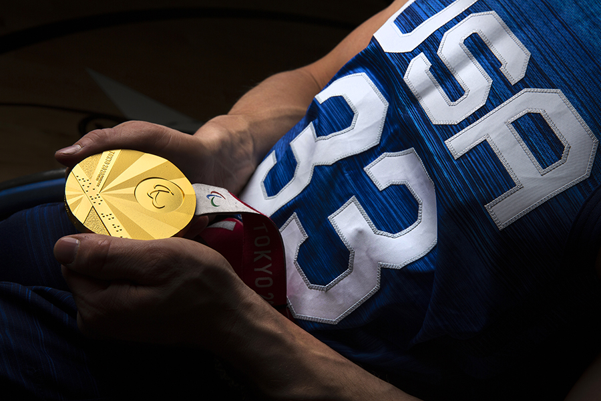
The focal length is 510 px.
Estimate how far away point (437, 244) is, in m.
0.30
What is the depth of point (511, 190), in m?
0.29
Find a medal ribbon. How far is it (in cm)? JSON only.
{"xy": [246, 242], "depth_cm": 34.2}
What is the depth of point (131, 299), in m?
0.28
